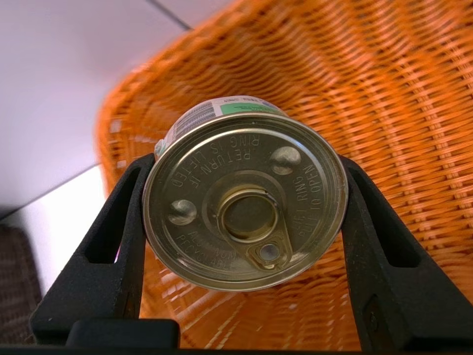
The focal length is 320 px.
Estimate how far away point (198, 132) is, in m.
0.095
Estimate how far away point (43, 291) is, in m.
0.383
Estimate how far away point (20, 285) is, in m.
0.360
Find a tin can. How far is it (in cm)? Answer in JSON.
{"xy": [245, 193], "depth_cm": 9.9}
